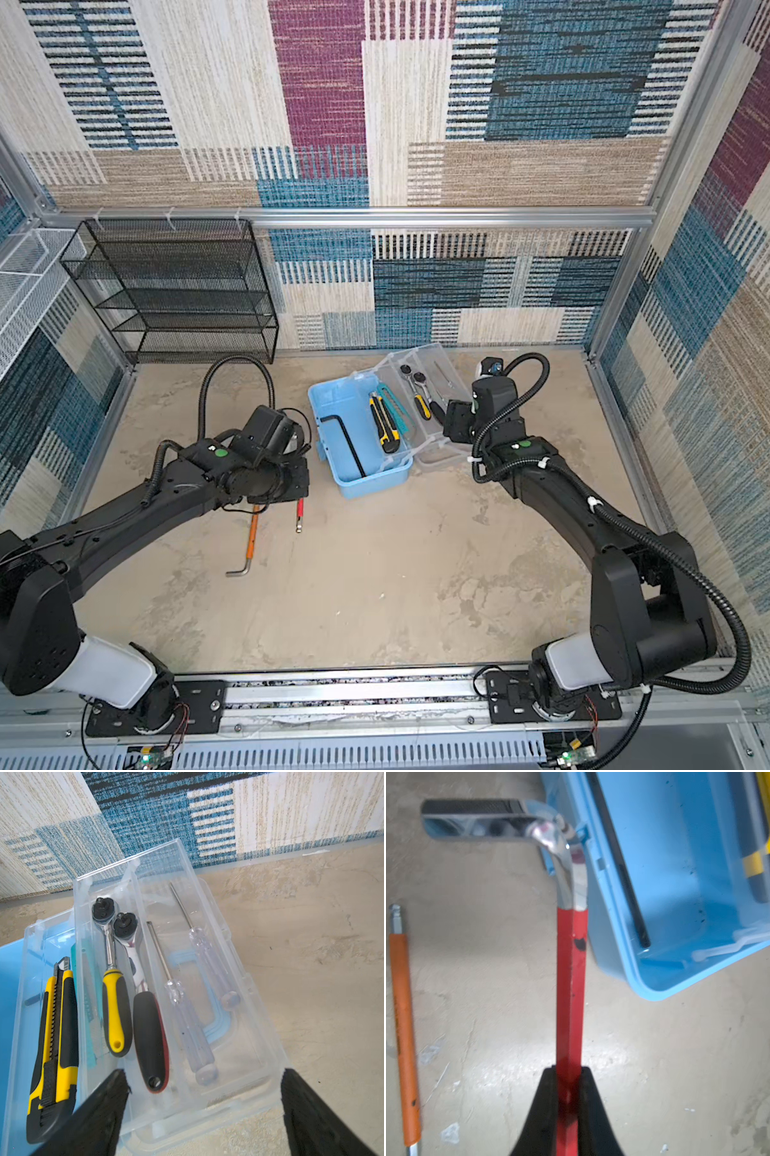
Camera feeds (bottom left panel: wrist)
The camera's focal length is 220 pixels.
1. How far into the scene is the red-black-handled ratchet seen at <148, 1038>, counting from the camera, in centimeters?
~15.1 centimeters
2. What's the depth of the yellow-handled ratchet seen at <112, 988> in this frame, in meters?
~0.178 meters
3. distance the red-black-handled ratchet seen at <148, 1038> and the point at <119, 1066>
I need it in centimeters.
~3.3 centimeters
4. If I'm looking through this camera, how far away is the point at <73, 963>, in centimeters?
~25.1 centimeters
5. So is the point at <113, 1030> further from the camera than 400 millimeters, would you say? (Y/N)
N
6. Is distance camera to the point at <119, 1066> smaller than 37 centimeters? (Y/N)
Y
